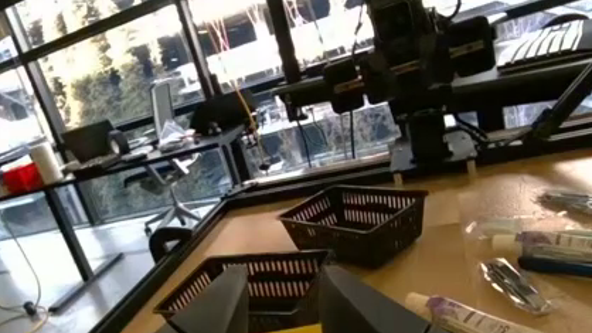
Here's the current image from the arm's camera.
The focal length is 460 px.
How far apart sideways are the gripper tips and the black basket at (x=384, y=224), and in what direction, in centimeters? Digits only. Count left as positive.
-14.5
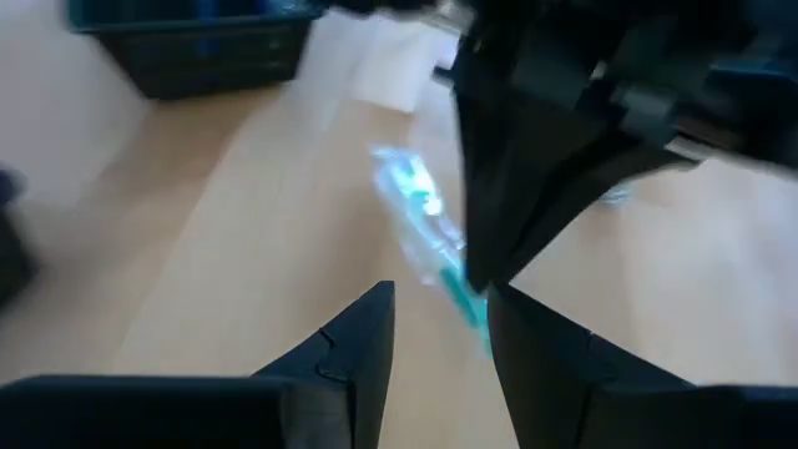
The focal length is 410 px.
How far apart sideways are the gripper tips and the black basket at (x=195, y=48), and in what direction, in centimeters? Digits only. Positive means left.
11.4
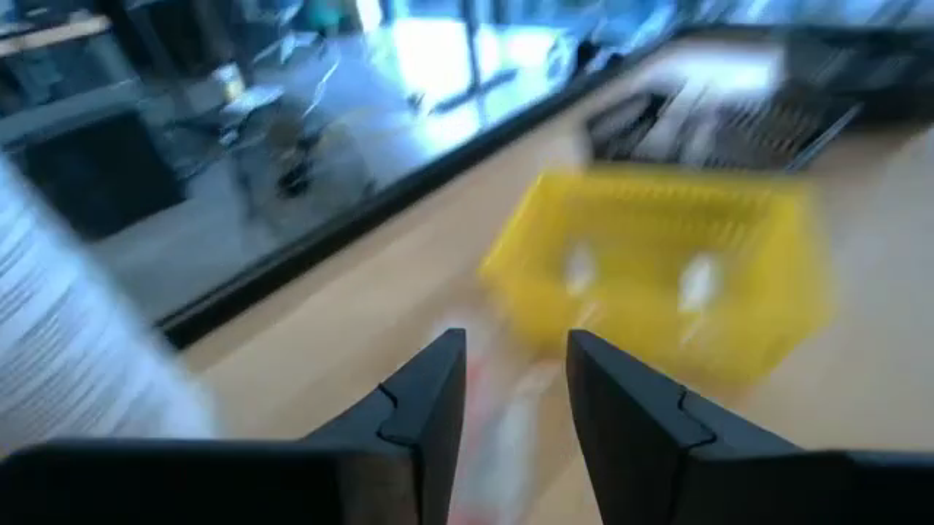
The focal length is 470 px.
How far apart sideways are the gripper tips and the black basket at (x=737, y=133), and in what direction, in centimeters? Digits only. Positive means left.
-19.8
